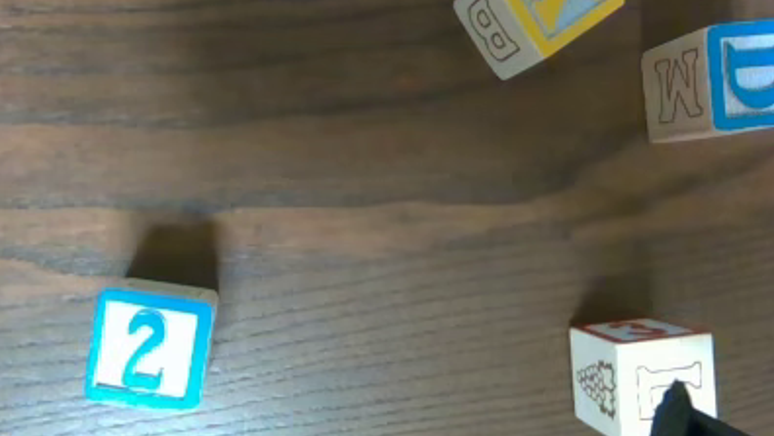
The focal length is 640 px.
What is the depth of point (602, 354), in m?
0.187
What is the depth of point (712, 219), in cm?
21.3
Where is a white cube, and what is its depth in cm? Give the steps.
Position in the image: (153, 313)
Edges: (94, 337), (208, 353)
Apparent size = √((208 - 94)² + (353 - 337)²) = 115 px
True size ≈ 2.9 cm
Distance from the camera = focal length × true size / apparent size = 640 × 2.9 / 115 = 16.1 cm
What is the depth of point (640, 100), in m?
0.208
